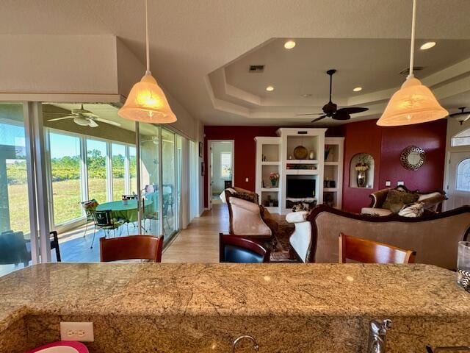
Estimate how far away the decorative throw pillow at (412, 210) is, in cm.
255.1
